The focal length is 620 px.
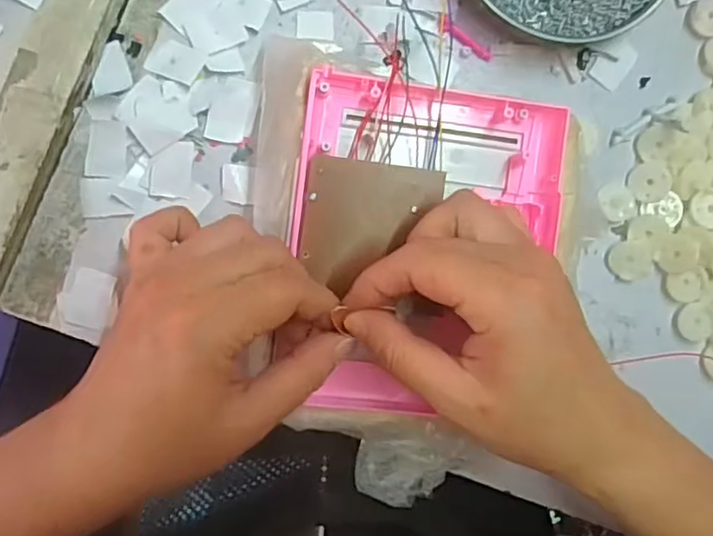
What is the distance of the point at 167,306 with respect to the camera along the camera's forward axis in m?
0.234

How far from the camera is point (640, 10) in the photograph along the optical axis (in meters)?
0.331

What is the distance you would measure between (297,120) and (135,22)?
0.353 ft

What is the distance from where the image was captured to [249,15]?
32.5 cm

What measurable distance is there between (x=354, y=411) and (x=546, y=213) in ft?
0.458

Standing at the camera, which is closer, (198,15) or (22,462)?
(22,462)

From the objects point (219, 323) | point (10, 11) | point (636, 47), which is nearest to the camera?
point (219, 323)

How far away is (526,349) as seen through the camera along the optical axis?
0.738 ft

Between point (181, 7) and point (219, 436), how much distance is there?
22.1 centimetres

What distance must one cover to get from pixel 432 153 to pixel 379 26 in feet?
0.281

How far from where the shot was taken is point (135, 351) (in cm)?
23.5

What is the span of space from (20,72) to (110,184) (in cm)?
6.8

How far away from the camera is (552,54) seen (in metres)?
0.346

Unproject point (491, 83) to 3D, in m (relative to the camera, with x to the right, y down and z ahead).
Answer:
(0.077, -0.106, 0.345)

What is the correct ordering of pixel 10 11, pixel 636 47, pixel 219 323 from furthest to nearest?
pixel 636 47 → pixel 10 11 → pixel 219 323

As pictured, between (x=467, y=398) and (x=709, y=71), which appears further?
(x=709, y=71)

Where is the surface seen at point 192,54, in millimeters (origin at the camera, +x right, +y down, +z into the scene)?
(-87, -114, 323)

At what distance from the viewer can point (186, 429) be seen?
237 millimetres

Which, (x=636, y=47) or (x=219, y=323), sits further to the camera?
(x=636, y=47)

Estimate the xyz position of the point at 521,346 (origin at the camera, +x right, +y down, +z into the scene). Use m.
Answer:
(0.060, 0.028, 0.224)

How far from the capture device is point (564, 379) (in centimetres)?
23.0

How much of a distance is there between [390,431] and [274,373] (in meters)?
0.084

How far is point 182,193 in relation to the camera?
0.328 m
